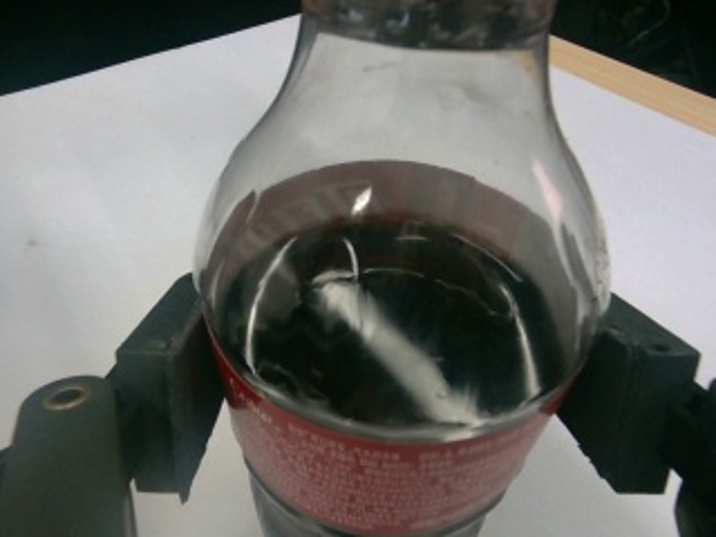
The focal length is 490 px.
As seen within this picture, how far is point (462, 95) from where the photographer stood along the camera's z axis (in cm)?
5.9

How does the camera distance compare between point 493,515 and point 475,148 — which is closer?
point 475,148

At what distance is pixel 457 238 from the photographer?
2.59 inches

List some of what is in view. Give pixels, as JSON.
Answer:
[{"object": "small clear cola bottle", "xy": [394, 336]}]

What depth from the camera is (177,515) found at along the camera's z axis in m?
0.17

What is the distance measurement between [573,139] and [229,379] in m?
0.34

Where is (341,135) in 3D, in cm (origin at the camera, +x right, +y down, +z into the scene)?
(-0.2, -1.8, 6.4)

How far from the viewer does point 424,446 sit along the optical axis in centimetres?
6.5

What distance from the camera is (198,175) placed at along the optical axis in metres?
0.31

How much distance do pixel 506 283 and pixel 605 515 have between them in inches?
6.11

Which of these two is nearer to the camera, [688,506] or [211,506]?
[688,506]

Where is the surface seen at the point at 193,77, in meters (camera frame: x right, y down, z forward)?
(-0.141, -0.164, 0.409)

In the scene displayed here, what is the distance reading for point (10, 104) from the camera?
38.3 centimetres

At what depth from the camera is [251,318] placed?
0.07 m

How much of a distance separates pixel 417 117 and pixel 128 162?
31.6cm

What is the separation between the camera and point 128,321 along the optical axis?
0.23 meters

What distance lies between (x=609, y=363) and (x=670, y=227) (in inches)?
9.73
